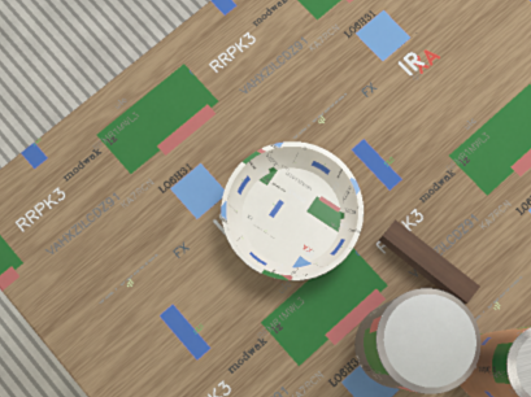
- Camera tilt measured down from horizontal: 77 deg
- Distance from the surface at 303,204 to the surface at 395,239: 3 inches
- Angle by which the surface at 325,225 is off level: 0 deg
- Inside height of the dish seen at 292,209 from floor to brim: 1 inch
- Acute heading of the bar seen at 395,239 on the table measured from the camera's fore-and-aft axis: 50 deg
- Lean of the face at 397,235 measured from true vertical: 89 deg
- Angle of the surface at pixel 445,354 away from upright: 90 deg
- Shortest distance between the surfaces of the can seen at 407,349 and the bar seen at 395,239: 1 inch
